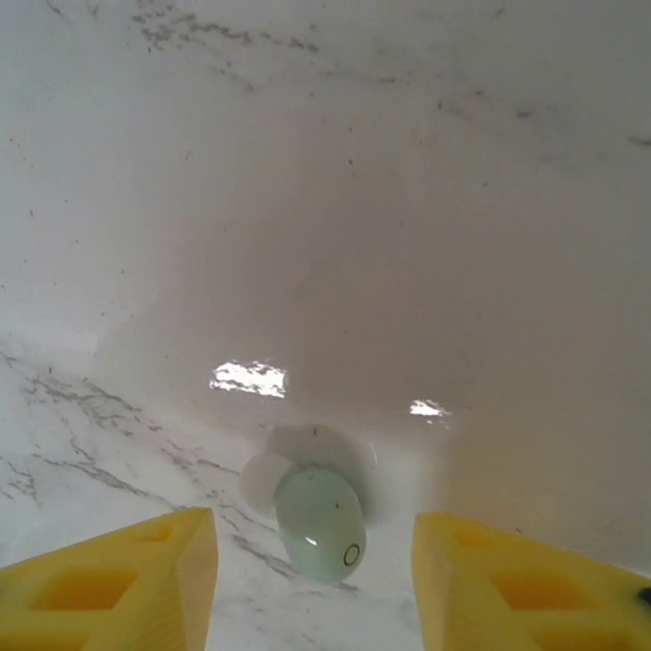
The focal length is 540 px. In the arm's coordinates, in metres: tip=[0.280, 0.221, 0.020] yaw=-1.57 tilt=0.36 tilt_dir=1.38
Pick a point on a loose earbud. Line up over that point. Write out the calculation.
Loose earbud: pixel (319, 521)
Spot straight below the gripper: (317, 527)
Error right in the picture ≈ 0.000 m
Error up in the picture ≈ 0.001 m
Picture right, in the arm's axes = (cos(yaw), sin(yaw)) = (cos(-1.57), sin(-1.57)) = (0.001, -1.000)
Picture up, in the arm's axes = (-sin(yaw), cos(yaw)) = (1.000, 0.001)
Move = error right × picture right + error up × picture up = 0.000 × (0.001, -1.000) + 0.001 × (1.000, 0.001) = (0.001, 0.000) m
Goal = tip + move = (0.280, 0.221) + (0.001, 0.000) = (0.281, 0.221) m
Length of the move = √(0.001² + 0.000²) = 0.001 m
Already lined up (within 0.02 m)? 0.001 < 0.02, so yes
